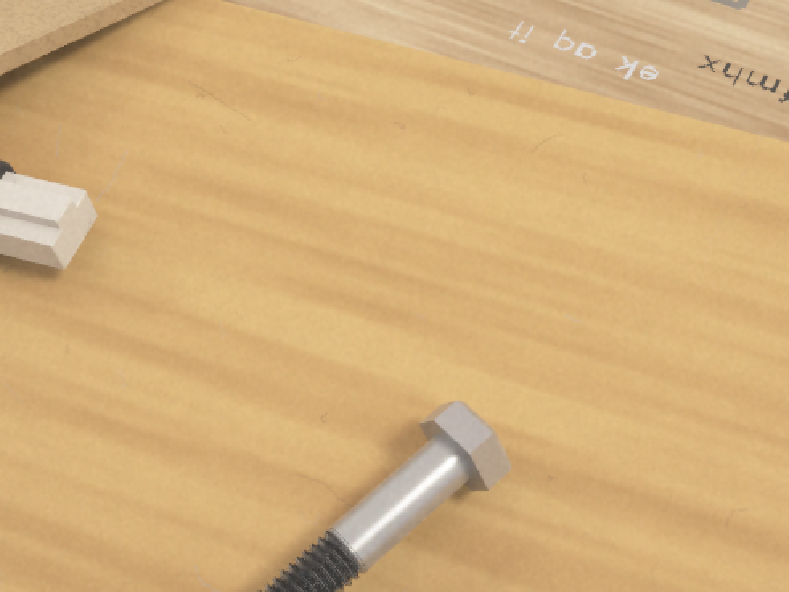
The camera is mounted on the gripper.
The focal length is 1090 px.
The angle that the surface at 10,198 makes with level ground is 0°.
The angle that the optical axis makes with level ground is 56°.
